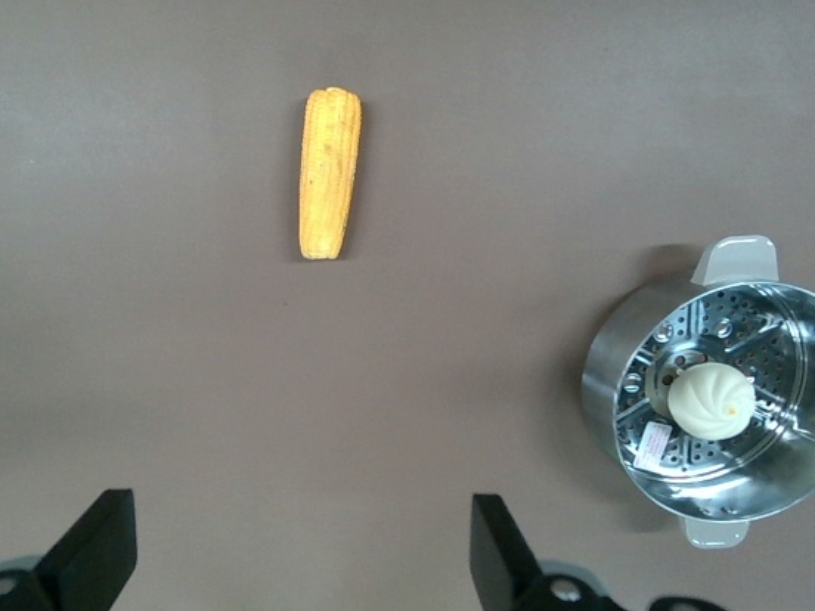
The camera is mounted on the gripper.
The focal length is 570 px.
Input: Is the corn sitting left or right of the perforated steel steamer basket located at [731, 315] in the photo?
Output: left
Input: With the gripper camera view in mind, would the corn be narrower than 61 mm?
Output: yes
Input: The perforated steel steamer basket located at [731, 315] won't move. To reach it, does the corn go up or down in the image?
Output: down
